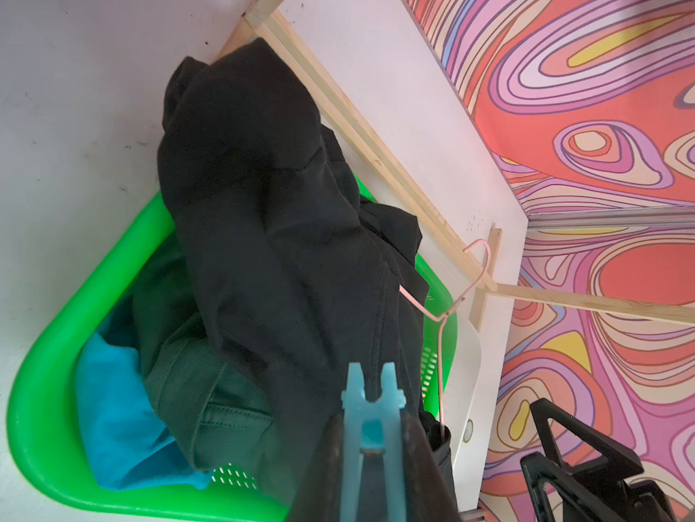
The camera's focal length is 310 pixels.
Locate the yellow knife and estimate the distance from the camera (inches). no yellow knife in view
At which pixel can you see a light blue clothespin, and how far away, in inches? <373, 414>, 3.5 in
